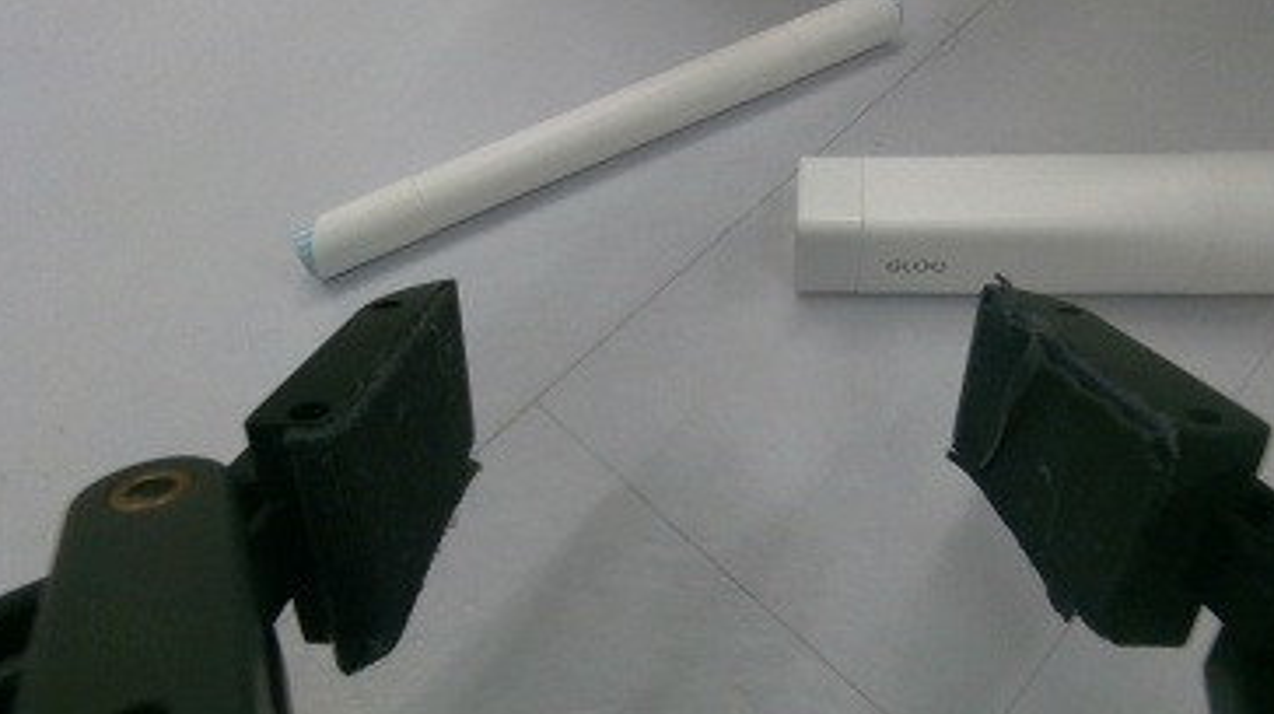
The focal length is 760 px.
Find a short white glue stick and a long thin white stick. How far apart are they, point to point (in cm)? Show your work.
Short white glue stick: at (1079, 225), depth ≈ 12.7 cm
Long thin white stick: at (600, 134), depth ≈ 16.7 cm
Gap across the image ≈ 8.9 cm
Depth gap = 16.7 − 12.7 = 4.0 cm
Distance = √(gap across the image² + depth gap²) = √(8.9² + 4.0²) = 9.8 cm
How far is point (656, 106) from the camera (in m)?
0.17
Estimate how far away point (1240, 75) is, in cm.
16.4
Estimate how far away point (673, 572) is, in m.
0.12
